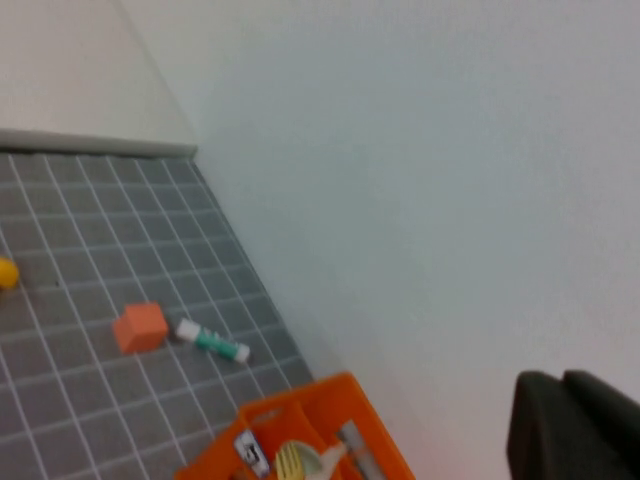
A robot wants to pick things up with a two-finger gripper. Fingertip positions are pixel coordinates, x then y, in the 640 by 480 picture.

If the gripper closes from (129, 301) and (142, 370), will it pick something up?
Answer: Yes

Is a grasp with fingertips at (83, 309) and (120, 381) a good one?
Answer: No

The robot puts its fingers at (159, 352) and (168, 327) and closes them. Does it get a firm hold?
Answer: No

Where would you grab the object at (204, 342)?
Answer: [[217, 367], [220, 334]]

